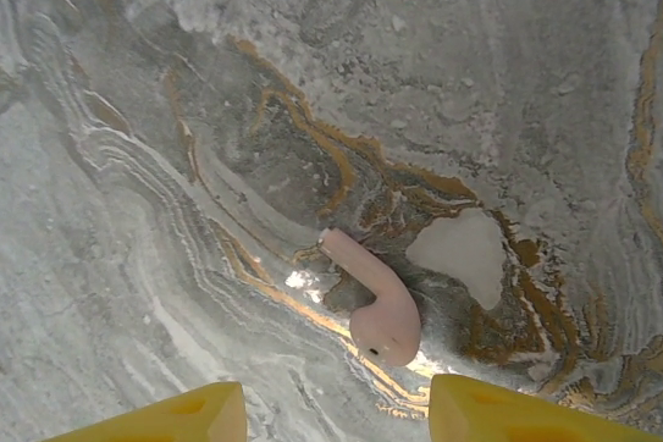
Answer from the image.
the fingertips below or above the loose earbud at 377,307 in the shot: below
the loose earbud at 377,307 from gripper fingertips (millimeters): 20
